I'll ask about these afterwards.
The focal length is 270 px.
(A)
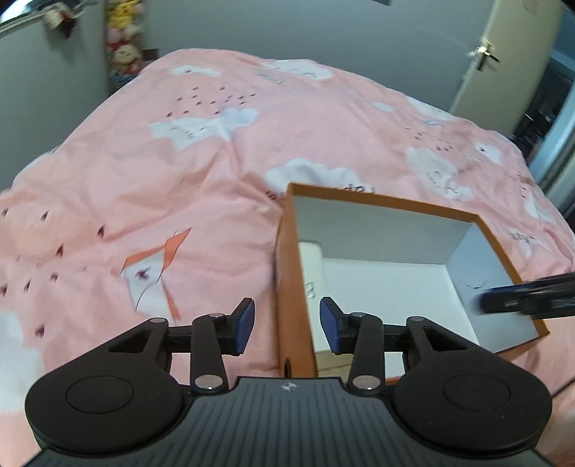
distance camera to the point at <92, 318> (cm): 18.5
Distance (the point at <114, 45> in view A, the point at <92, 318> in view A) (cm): 173.4
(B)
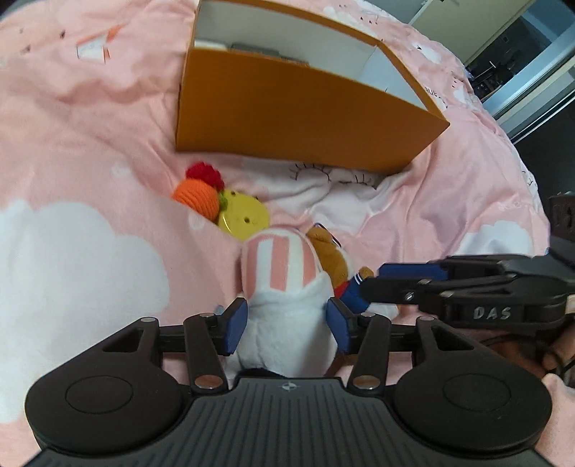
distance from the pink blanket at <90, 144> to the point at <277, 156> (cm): 17.4
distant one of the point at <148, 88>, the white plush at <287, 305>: point at <148, 88>
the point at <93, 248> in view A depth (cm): 25.0
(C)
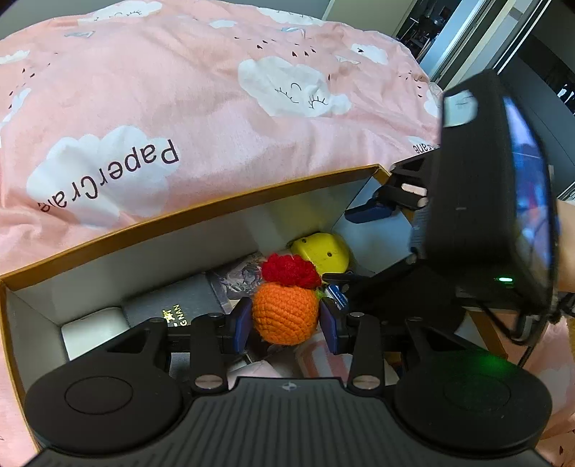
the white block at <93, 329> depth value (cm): 14.5
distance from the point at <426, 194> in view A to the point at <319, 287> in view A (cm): 25.6
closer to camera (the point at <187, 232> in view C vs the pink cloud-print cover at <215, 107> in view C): point at <187, 232> in view C
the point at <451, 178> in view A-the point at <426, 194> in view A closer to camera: point at <426, 194> in view A
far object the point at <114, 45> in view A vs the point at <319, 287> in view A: point at <114, 45> in view A
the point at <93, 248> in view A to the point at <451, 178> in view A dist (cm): 68.4
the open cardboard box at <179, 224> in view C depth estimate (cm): 13.5
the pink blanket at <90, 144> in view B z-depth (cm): 13.5
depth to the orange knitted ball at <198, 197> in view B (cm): 18.9
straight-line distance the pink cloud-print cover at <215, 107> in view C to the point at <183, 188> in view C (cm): 9.5
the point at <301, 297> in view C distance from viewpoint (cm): 13.5
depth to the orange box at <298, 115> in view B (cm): 20.9
